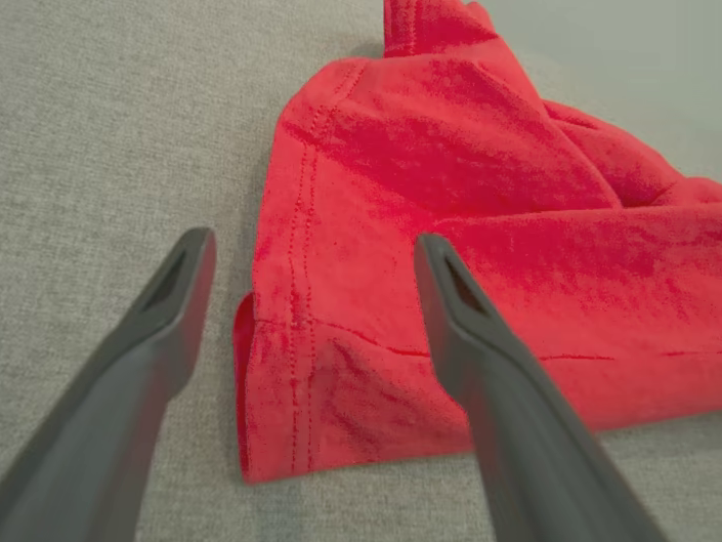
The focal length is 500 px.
The distance from the camera to point [62, 317] is 12.7 cm.
Point [185, 54] is at a depth of 20.2 cm.
Of point [170, 461] and point [555, 419], the more remote from the camera is point [170, 461].
